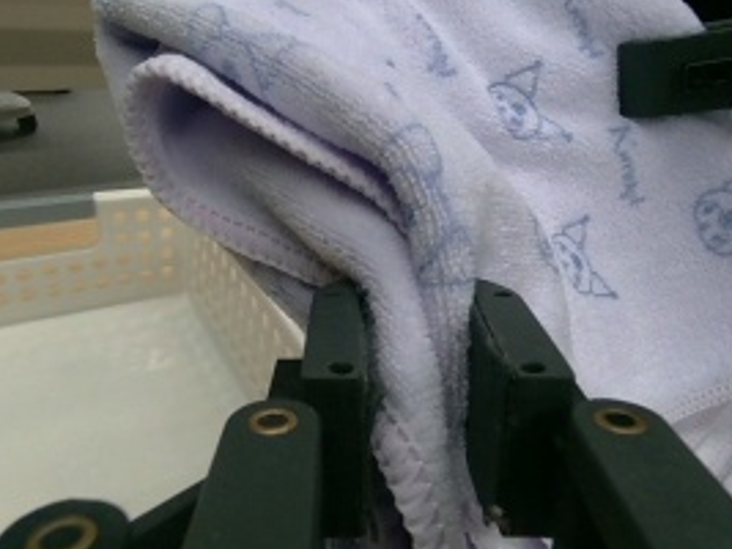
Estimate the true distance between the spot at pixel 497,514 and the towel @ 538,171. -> Around 12.6 cm, point to point.
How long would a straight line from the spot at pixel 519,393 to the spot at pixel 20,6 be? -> It comes to 143.2 cm.
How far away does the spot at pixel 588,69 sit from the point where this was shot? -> I'd estimate 19.3 cm.
